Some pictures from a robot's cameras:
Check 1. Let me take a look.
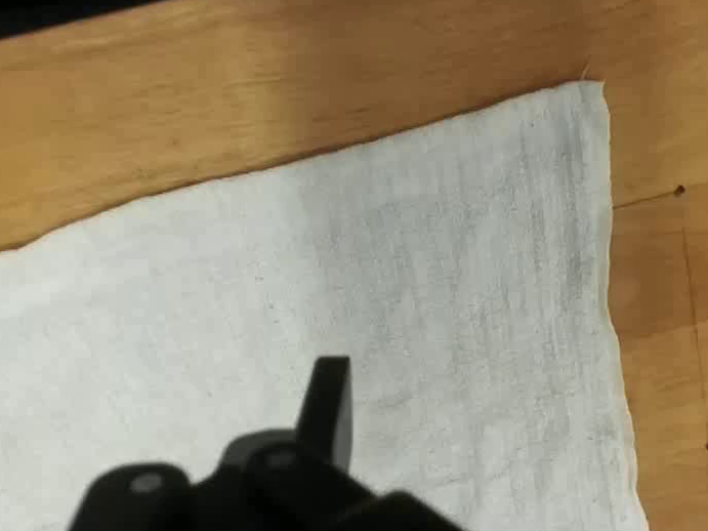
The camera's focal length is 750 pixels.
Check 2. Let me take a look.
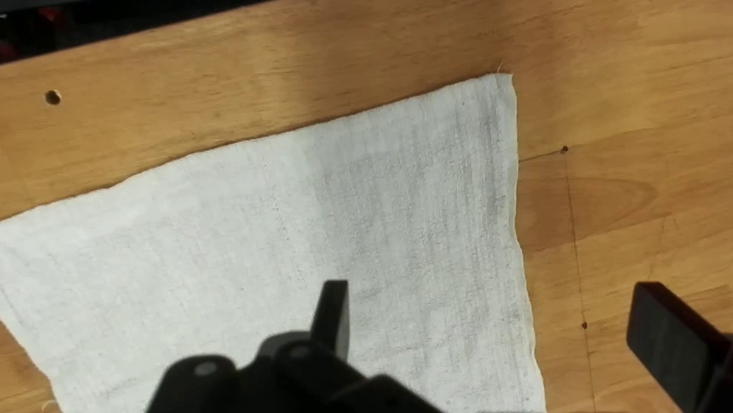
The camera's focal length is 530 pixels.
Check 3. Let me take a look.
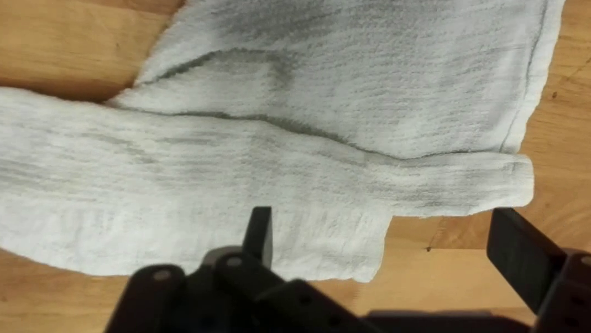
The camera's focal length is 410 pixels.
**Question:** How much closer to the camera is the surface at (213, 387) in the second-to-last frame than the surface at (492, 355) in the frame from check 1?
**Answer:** 0.283 meters

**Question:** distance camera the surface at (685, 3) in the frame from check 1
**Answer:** 0.338 meters

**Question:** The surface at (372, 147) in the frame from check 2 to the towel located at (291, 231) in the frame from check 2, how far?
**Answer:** 0.084 meters

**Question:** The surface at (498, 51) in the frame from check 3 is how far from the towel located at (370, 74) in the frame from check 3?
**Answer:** 0.074 meters

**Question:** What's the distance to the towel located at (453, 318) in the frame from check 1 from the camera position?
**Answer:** 0.378 meters

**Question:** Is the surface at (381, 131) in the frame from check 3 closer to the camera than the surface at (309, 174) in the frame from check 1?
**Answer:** yep

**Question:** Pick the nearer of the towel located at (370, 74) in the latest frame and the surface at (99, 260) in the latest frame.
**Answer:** the towel located at (370, 74) in the latest frame

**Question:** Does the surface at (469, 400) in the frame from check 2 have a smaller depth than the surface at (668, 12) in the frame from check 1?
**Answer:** nope

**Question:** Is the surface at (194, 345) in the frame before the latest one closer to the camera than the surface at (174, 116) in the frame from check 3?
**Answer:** nope

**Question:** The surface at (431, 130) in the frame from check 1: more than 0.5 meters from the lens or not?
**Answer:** nope

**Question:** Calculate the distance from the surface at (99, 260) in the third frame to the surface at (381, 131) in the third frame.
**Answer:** 0.203 meters

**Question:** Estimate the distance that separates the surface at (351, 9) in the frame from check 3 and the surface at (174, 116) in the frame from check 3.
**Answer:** 0.108 meters

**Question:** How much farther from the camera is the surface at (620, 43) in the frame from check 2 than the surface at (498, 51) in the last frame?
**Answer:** 0.133 meters

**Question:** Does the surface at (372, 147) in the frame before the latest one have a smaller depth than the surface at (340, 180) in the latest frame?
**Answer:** nope

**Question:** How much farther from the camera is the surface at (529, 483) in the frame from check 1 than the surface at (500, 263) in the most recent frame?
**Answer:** 0.258 meters

